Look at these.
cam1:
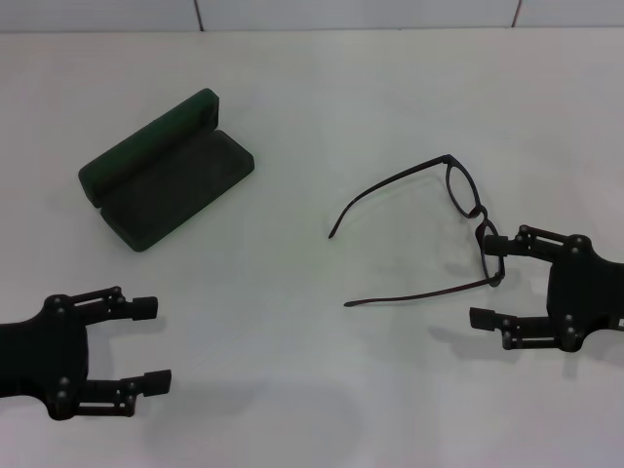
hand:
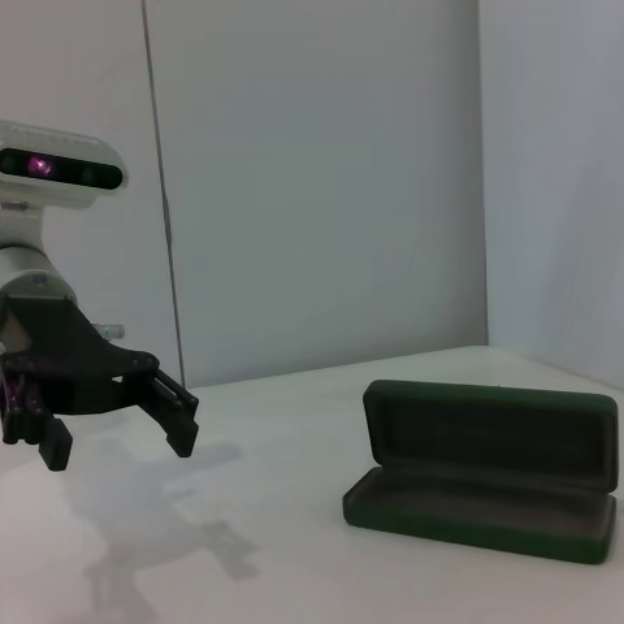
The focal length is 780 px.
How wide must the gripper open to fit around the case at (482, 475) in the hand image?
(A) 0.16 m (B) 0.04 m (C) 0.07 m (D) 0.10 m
D
